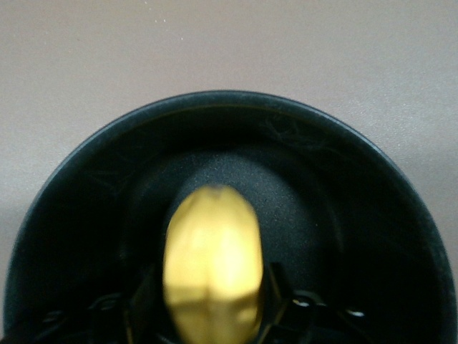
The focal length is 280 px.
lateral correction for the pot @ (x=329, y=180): right: 7 cm
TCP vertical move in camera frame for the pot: up
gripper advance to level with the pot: 1 cm
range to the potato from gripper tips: 4 cm
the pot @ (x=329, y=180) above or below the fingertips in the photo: above
